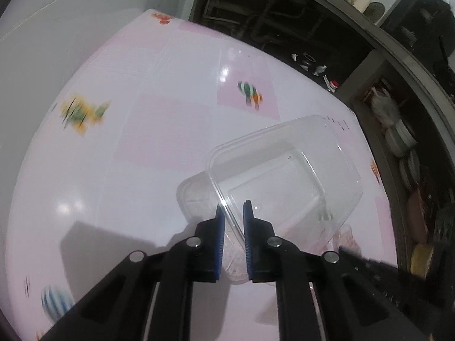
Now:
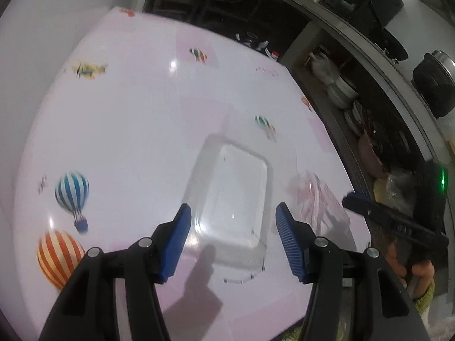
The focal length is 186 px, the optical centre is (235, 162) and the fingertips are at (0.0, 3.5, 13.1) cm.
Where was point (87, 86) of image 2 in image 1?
[75, 142]
